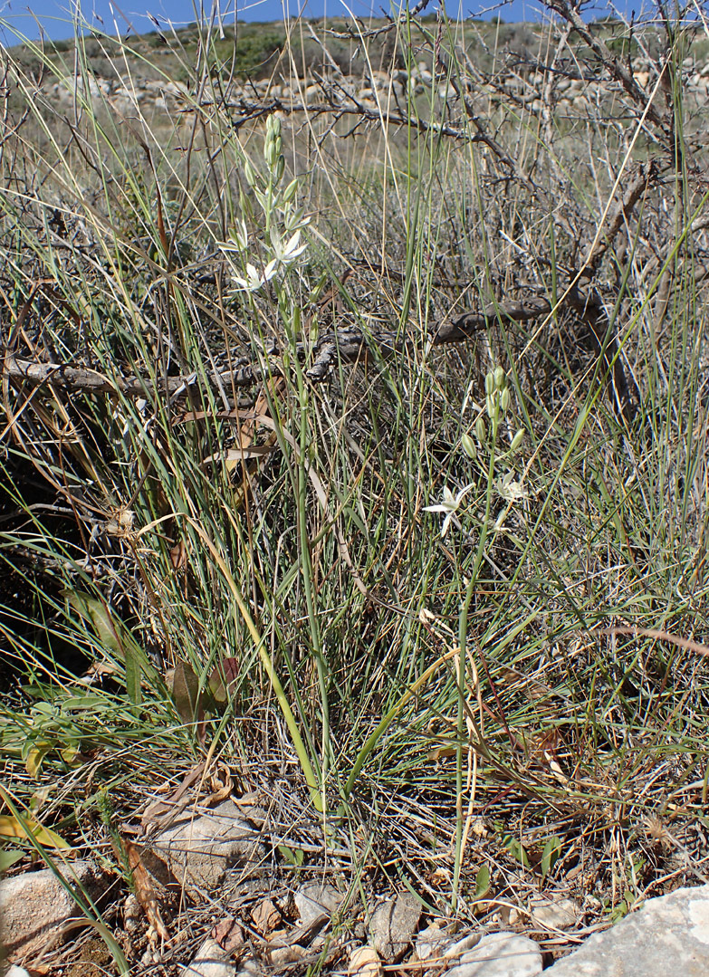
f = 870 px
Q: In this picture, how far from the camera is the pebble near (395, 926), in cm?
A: 67.2 cm
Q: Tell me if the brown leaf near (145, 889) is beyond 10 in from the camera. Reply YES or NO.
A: YES
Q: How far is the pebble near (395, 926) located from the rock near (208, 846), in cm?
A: 16.1 cm
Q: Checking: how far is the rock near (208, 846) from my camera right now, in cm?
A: 70.5 cm
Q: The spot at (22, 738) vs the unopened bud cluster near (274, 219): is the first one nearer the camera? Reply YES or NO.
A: NO
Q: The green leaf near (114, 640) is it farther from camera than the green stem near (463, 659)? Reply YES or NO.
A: YES
